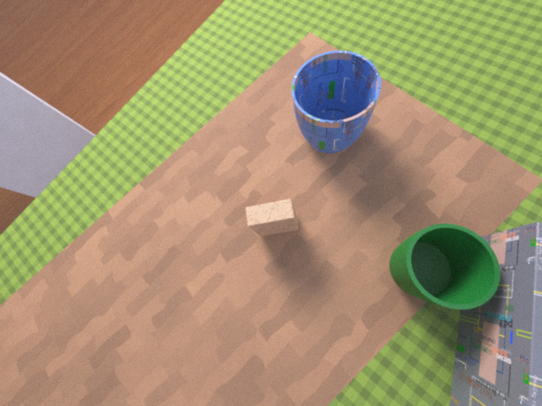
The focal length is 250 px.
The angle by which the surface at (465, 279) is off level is 86°.
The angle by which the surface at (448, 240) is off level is 87°.
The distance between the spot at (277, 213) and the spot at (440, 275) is 18.0 cm.
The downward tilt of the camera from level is 71°.
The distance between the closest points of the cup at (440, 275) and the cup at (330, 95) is 11.7 cm.
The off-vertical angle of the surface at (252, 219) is 90°.
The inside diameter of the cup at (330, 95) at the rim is 8.3 cm.
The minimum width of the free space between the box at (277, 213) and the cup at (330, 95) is 7.8 cm.
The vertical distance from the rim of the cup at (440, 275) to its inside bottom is 6.2 cm.
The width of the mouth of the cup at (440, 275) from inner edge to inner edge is 6.1 cm.
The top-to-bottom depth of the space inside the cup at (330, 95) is 8.3 cm.
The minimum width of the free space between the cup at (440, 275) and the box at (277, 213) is 10.2 cm.
